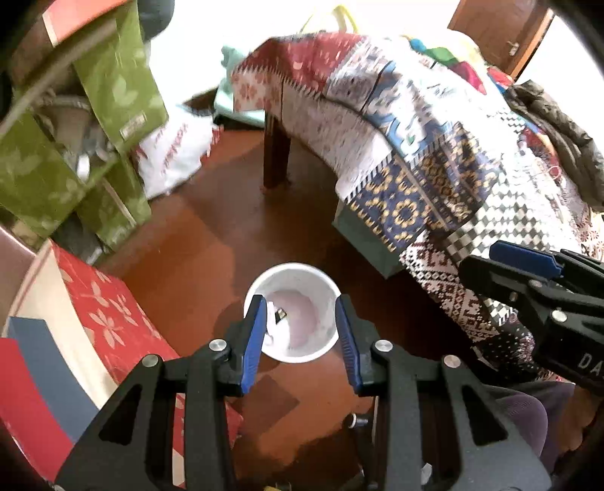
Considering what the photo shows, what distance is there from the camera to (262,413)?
18.91 inches

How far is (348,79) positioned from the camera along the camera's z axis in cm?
27.6

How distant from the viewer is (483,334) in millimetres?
307

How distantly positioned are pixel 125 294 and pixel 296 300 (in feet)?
1.51

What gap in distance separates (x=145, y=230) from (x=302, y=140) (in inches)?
22.13

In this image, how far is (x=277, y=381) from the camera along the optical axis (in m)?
0.52

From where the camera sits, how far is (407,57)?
0.996 ft

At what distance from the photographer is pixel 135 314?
442 mm

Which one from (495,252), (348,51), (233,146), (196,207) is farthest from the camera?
(233,146)

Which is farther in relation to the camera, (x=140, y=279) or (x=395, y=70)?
(x=140, y=279)

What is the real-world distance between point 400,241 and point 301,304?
0.32 m

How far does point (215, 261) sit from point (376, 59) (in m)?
0.60

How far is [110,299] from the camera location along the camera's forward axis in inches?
14.28

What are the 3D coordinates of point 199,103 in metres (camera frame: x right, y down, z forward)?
(-0.464, -0.631, 0.833)

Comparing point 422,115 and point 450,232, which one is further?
point 450,232

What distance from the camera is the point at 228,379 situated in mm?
65

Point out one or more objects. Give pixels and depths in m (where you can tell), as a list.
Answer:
- white trash bin (324, 286): 0.457 m
- patchwork cloth (415, 143): 0.276 m
- red floral box (105, 313)

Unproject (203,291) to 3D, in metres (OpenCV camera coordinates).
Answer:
(-0.269, 0.129, 0.582)
